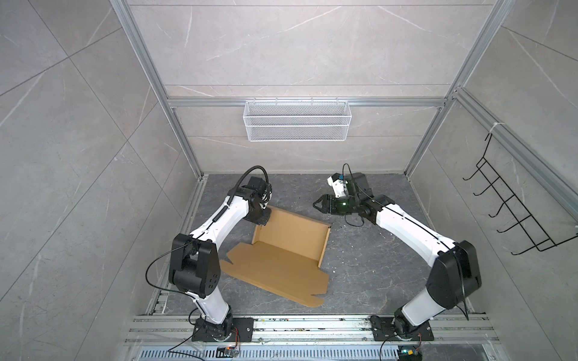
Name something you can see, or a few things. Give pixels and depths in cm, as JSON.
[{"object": "white wire mesh basket", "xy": [264, 120], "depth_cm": 91.9}]
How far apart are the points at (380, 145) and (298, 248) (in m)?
0.683
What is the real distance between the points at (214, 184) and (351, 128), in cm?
76.8
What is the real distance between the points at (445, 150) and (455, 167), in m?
0.096
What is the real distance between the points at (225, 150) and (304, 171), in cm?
45.2
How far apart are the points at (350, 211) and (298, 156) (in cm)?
56.4
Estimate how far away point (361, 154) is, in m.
1.183
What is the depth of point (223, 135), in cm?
108.2
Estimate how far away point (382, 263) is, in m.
0.908
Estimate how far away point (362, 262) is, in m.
0.909
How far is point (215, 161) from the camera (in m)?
1.219
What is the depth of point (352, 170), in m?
1.272
